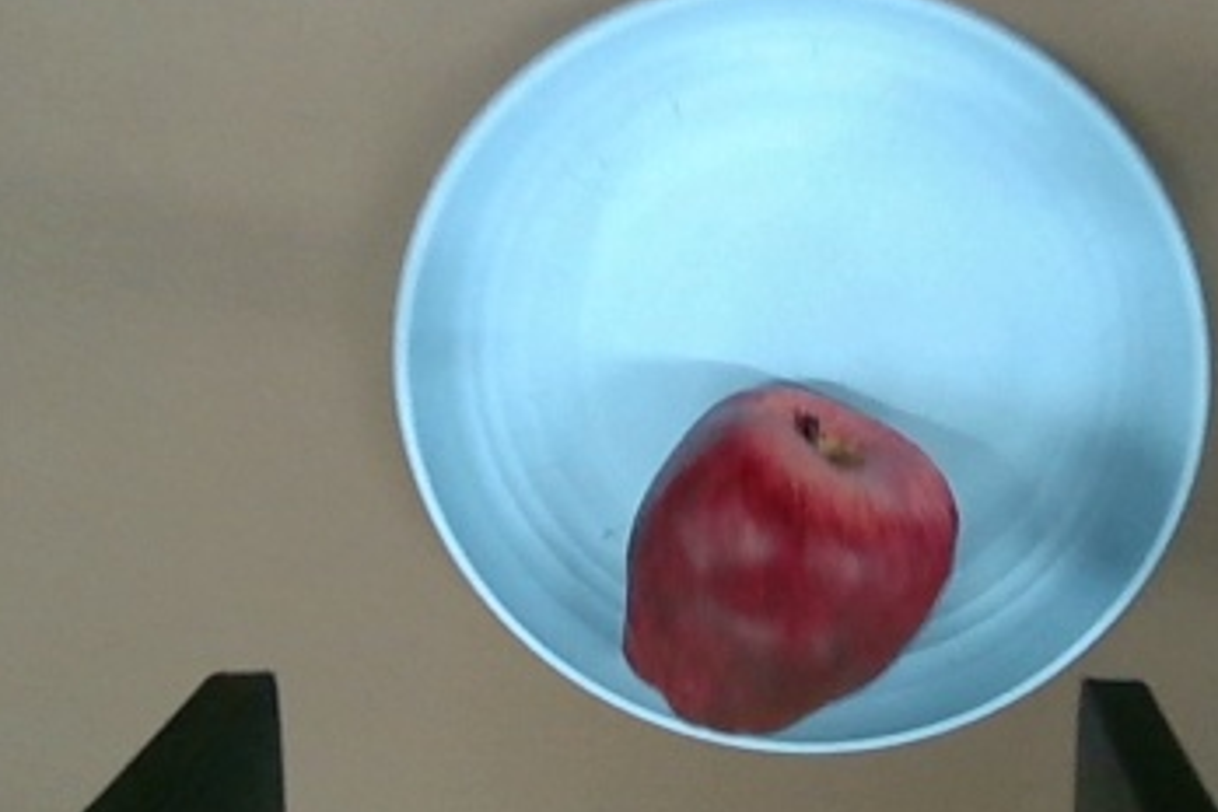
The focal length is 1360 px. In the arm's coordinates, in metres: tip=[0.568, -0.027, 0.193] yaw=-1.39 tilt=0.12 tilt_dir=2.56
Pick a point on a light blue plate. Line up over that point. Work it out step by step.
Light blue plate: pixel (792, 197)
Where the gripper would land: (784, 357)
Error right in the image ≈ 0.004 m
Error up in the image ≈ 0.042 m
Image right, in the arm's axes = (cos(yaw), sin(yaw)) = (cos(-1.39), sin(-1.39)) = (0.180, -0.984)
Image up, in the arm's axes = (-sin(yaw), cos(yaw)) = (0.984, 0.180)
Move = error right * image right + error up * image up = 0.004 * (0.180, -0.984) + 0.042 * (0.984, 0.180) = (0.042, 0.004) m
Target = tip + move = (0.568, -0.027) + (0.042, 0.004) = (0.610, -0.023) m
Length of the move = sqrt(0.042^2 + 0.004^2) = 0.042 m
Lined up already (within 0.02 m)? 0.042 >= 0.02, so no
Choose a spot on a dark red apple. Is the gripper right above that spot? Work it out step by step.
Dark red apple: pixel (792, 558)
Where the gripper would land: (784, 357)
Error right in the image ≈ 0.005 m
Error up in the image ≈ -0.034 m
Image right, in the arm's axes = (cos(yaw), sin(yaw)) = (cos(-1.39), sin(-1.39)) = (0.180, -0.984)
Image up, in the arm's axes = (-sin(yaw), cos(yaw)) = (0.984, 0.180)
Move = error right * image right + error up * image up = 0.005 * (0.180, -0.984) + (-0.034) * (0.984, 0.180) = (-0.033, -0.011) m
Target = tip + move = (0.568, -0.027) + (-0.033, -0.011) = (0.535, -0.038) m
Length of the move = sqrt((-0.033)^2 + (-0.011)^2) = 0.035 m
Lined up (within 0.02 m)? 0.035 >= 0.02, so no
